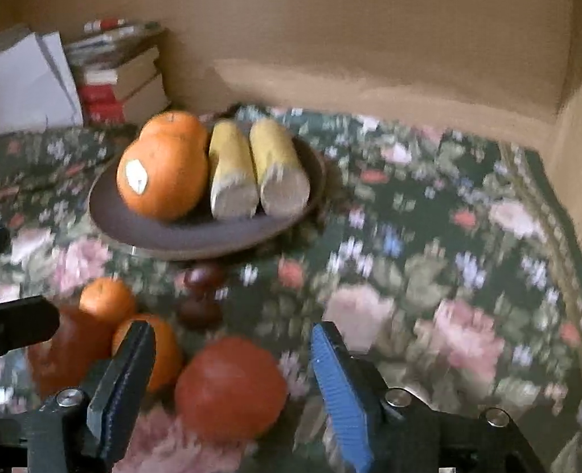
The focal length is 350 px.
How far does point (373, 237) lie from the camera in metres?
0.245

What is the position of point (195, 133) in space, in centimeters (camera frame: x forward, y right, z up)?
(27.9, -7.8, 8.7)

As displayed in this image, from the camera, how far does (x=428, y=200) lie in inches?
10.80

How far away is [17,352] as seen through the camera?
155mm

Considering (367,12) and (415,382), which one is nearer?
(415,382)

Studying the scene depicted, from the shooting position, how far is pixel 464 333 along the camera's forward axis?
18.3cm

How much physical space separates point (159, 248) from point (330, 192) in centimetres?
13.8

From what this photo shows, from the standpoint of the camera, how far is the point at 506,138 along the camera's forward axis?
0.359m

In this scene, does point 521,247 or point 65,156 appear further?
point 65,156

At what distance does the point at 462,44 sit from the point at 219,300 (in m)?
0.357

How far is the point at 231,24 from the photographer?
0.366m

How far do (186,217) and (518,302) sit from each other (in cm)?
24.7

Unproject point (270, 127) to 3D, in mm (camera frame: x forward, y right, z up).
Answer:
(279, -15, 89)

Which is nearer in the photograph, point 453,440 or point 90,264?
point 453,440

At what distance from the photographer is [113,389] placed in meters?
0.074

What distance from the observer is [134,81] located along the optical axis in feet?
1.240

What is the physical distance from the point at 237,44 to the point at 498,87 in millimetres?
314

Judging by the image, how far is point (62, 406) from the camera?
2.48 inches

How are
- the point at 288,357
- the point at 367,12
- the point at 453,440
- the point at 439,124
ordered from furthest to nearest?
the point at 439,124 → the point at 367,12 → the point at 288,357 → the point at 453,440

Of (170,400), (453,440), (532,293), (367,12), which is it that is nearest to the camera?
(453,440)

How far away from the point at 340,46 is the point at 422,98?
0.110 m

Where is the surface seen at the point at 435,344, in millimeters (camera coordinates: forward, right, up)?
(179, 83, -58)

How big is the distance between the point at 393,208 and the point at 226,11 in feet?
0.988
